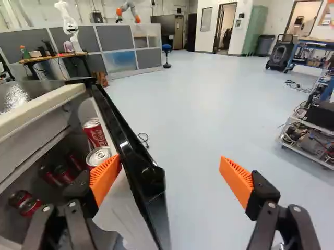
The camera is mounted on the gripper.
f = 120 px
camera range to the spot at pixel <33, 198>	18 inches
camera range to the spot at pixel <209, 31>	276 inches
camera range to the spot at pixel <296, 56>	134 inches
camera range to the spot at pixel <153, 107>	82 inches
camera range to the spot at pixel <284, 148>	51 inches
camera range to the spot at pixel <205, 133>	60 inches
